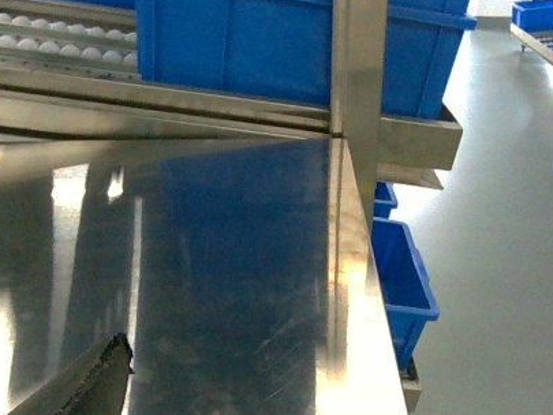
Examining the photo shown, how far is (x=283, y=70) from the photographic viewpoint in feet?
2.649

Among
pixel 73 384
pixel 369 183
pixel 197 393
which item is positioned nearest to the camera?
pixel 73 384

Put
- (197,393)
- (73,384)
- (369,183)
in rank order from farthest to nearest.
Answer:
1. (369,183)
2. (197,393)
3. (73,384)

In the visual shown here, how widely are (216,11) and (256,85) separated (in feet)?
0.383

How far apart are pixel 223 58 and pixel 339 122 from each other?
0.669ft

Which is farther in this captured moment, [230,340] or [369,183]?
[369,183]

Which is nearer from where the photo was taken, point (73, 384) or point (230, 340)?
point (73, 384)

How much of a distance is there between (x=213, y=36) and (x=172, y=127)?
148 millimetres

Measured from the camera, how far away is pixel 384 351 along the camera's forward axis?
387mm

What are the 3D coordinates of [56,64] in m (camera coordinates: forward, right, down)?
(0.953, -0.377, -0.245)

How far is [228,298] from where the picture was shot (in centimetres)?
44.7

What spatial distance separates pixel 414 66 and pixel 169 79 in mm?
362

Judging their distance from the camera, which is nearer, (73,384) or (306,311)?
(73,384)

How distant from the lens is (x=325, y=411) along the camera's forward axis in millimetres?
341

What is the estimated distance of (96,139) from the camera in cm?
77.9

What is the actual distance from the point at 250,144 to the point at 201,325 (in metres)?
0.366

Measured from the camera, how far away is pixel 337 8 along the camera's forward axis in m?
0.673

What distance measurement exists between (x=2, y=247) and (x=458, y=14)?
25.00 inches

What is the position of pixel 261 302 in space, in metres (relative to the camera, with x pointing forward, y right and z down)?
(0.441, -0.012, 0.077)

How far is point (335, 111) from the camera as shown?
2.415ft

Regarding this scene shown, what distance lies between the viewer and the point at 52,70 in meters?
0.783

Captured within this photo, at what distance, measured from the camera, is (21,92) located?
78.4cm

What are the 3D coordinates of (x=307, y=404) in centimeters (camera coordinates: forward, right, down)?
(34.7, 2.0, 12.8)
